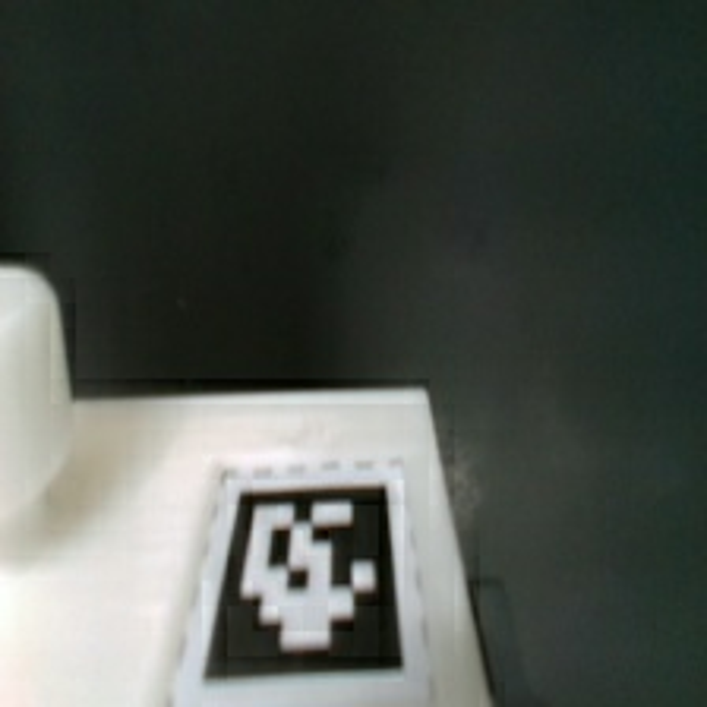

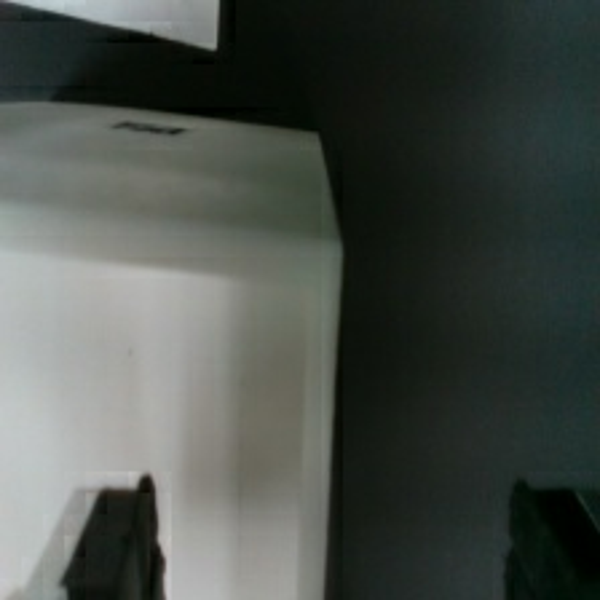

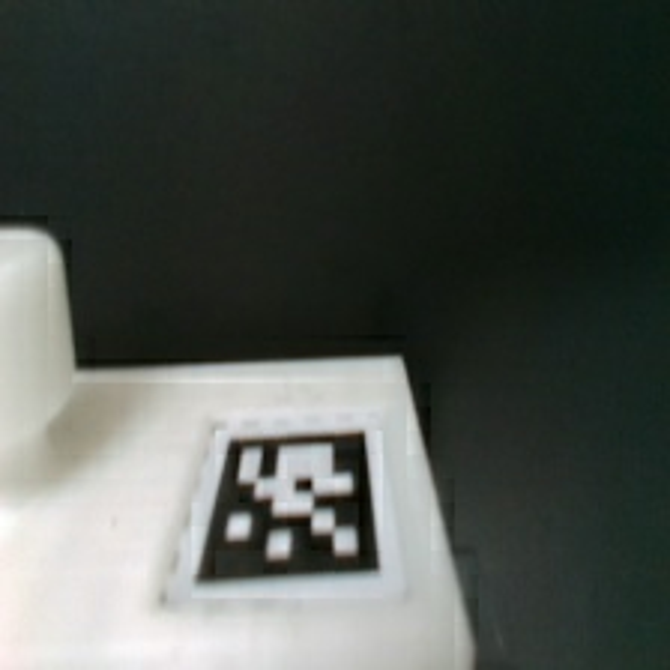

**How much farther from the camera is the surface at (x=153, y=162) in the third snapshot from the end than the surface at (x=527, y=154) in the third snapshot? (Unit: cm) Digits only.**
2.5

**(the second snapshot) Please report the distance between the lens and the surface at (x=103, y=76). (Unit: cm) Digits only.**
17.5

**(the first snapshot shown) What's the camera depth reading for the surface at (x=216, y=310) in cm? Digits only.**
12.8

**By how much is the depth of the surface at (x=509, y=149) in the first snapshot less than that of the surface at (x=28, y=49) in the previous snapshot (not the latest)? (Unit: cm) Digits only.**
5.1

